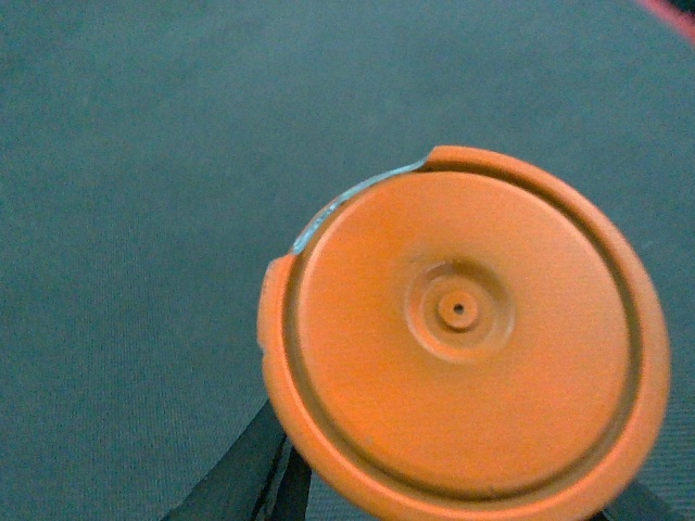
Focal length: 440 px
**Work out how far the point at (239, 297) is from the camera's viewpoint. Measure in inches. Roughly is fine. Write numbers in words.**
Ten inches.

**From this vantage point, how far off is the point at (147, 461), in inches? Roughly is fine. Write numbers in words.**
Eight inches.

**In this image, is the point at (589, 90) over 40 inches away from the camera? (yes/no)**
No.

**Can you tell how far the point at (551, 87) is from the camera, in inches? Roughly is fine. Write numbers in words.**
Sixteen inches.

**Kindly provide the distance between the point at (147, 461) and the point at (589, 90). Measure in inches. Roughly is fine. Write numbers in words.**
Eighteen inches.

